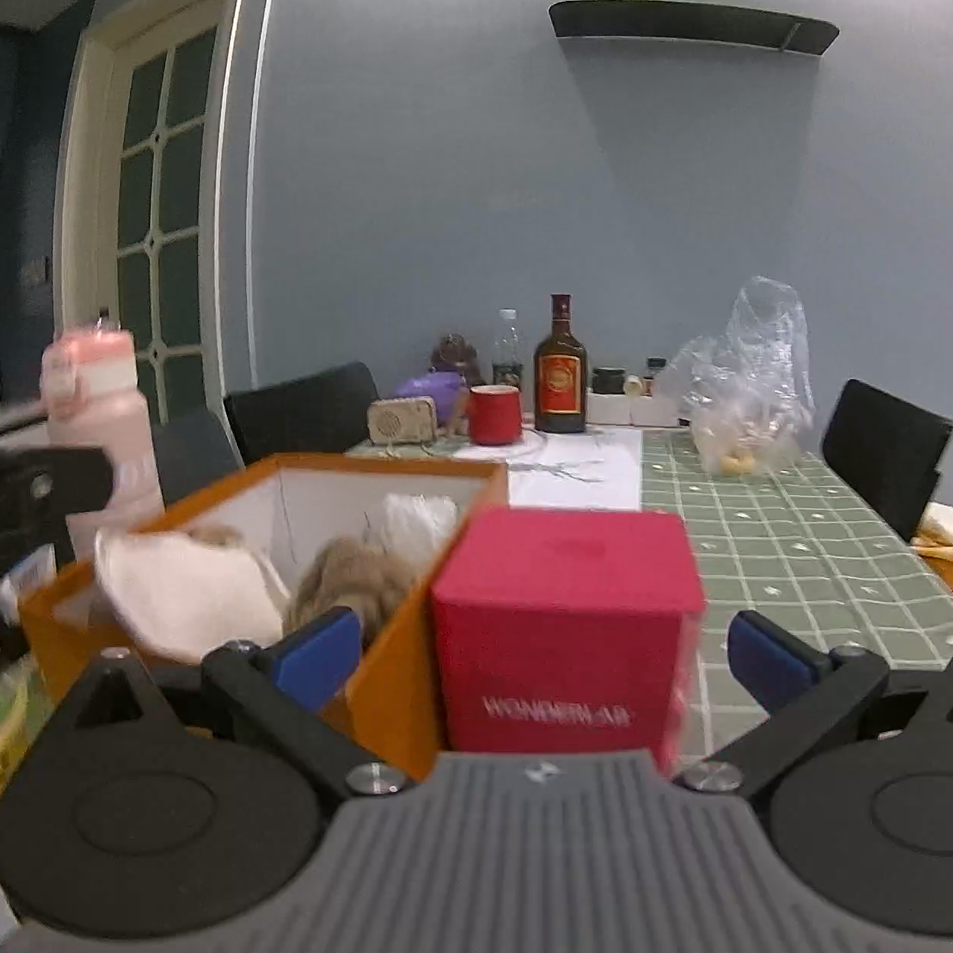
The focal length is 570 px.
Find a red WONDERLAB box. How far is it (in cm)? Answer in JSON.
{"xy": [565, 616], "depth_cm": 23.2}
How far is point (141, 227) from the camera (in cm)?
134.1
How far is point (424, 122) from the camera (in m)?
1.067
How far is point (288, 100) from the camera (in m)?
1.076
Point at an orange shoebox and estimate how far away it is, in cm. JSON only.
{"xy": [289, 502], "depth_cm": 47.6}
